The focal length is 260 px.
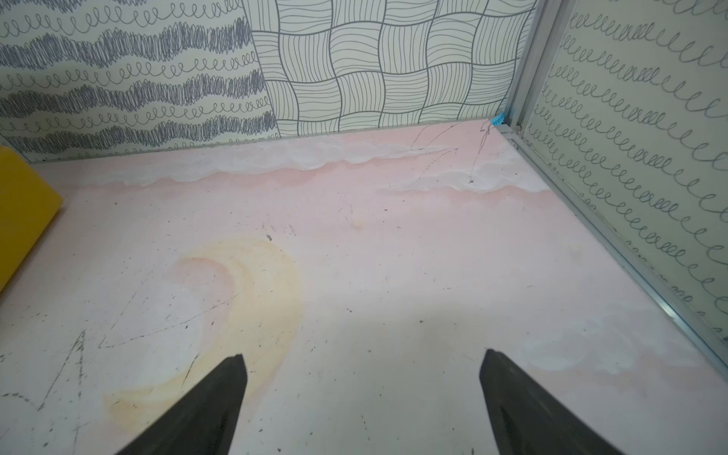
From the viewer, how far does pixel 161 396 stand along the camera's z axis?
0.170m

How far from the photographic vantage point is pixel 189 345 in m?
0.191

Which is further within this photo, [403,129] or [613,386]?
[403,129]

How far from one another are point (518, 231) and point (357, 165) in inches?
7.76

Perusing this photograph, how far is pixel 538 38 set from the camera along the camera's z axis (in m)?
0.353

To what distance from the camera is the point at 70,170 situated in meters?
0.364

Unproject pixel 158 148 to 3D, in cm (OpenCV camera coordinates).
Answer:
(-33.7, -11.6, 42.4)

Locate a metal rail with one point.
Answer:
[610, 235]

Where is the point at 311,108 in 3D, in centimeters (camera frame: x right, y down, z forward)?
(-7.8, -16.9, 40.5)

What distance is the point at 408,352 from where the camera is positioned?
180 mm

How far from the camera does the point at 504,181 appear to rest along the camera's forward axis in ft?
0.978

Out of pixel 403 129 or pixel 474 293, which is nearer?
pixel 474 293

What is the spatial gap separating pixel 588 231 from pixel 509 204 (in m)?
0.070

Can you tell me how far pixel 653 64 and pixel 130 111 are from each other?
64.8 centimetres

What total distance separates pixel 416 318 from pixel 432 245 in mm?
71

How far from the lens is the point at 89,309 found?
8.50 inches

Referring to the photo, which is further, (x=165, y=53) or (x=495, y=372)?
(x=165, y=53)

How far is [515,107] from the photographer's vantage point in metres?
0.414
